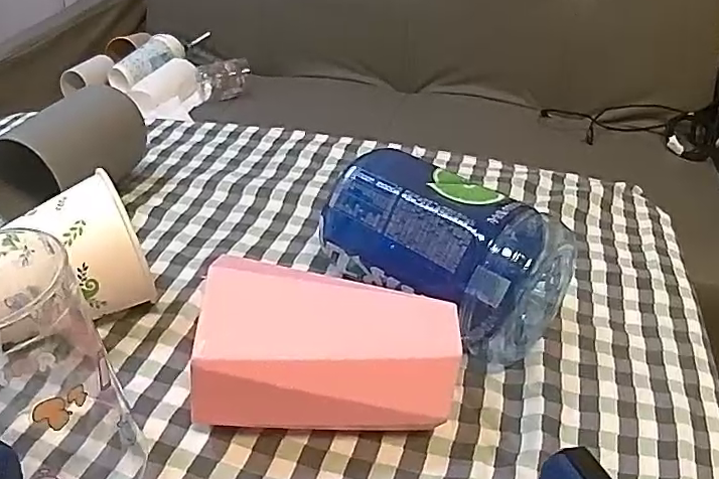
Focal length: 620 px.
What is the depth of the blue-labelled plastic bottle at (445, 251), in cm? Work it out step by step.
Actual span: about 11.7 cm
Edges: (330, 194), (556, 307)
Apparent span = sqrt((556 - 330)^2 + (307 - 194)^2) = 253 px
Depth = focal length * actual span / apparent span = 620 * 11.7 / 253 = 28.7 cm
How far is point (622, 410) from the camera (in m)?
0.24
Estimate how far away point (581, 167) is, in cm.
84.9
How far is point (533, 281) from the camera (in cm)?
24.0
